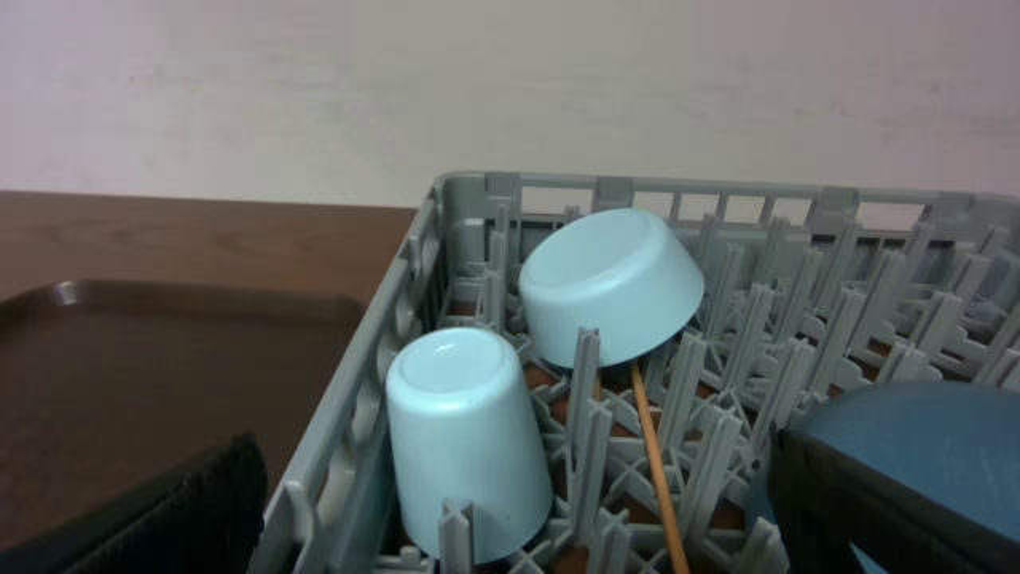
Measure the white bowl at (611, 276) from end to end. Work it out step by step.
Real size ≈ 10.2 cm
Endpoints: (529, 327), (684, 249)
Size in pixels = √((684 − 529)² + (327 − 249)²) = 174 px
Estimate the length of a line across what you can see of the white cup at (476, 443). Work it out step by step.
Real size ≈ 6.3 cm
Endpoints: (394, 456), (539, 434)
Size in pixels = √((539 − 394)² + (456 − 434)²) = 147 px
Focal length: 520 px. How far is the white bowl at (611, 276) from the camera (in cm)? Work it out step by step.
Distance from the camera = focal length × real size ÷ size in pixels = 520 × 10.2 ÷ 174 = 30.5 cm
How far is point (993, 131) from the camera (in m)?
0.541
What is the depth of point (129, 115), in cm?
59.0
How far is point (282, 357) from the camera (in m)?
0.375
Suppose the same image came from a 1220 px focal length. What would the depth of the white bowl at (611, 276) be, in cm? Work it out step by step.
Distance from the camera = focal length × real size ÷ size in pixels = 1220 × 10.2 ÷ 174 = 71.5 cm
